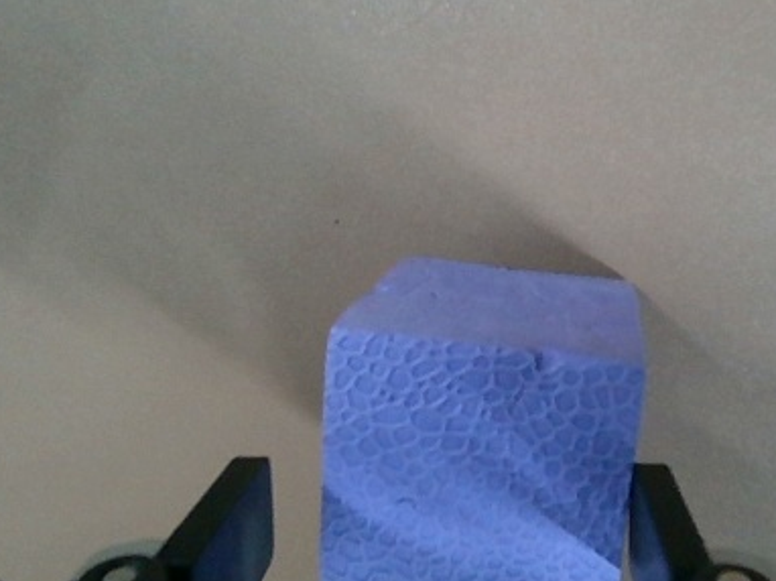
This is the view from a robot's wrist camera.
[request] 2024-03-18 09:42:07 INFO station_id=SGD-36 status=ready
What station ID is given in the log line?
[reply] SGD-36
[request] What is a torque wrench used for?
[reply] It is used to tighten a bolt or nut to a set amount of torque.
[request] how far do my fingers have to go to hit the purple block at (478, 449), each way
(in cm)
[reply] right 1, up 2, back 2
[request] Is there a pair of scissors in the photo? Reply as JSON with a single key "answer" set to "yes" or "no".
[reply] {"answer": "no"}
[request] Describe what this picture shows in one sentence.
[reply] A blue foam-like block with a bumpy, pebbled face sits between two dark gripper fingers above a plain beige surface.
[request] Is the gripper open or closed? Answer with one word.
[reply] Open
